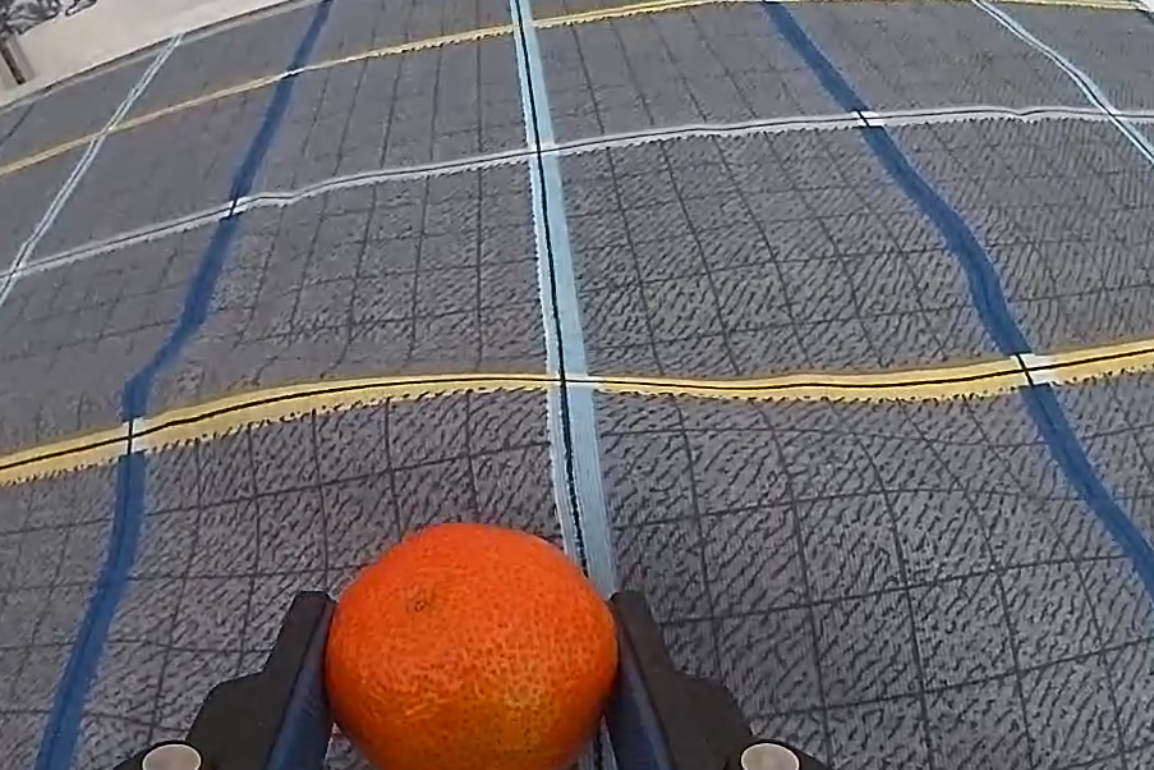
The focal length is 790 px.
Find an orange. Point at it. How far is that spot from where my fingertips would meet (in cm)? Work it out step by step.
Where the fingertips would meet: at (470, 624), depth ≈ 12.9 cm
Orange: at (472, 646), depth ≈ 9.5 cm
Forward = object depth - fingertip depth = 9.5 - 12.9 = -3.4 cm
Right of the fingertips ≈ 0.0 cm
Down from the fingertips ≈ -0.7 cm
Straight-line distance = sqrt(forward^2 + right^2 + down^2) = sqrt((-3.4)^2 + 0.0^2 + (-0.7)^2) = 3.5 cm
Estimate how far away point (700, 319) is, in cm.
17.2
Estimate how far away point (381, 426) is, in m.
0.172
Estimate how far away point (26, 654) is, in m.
0.152
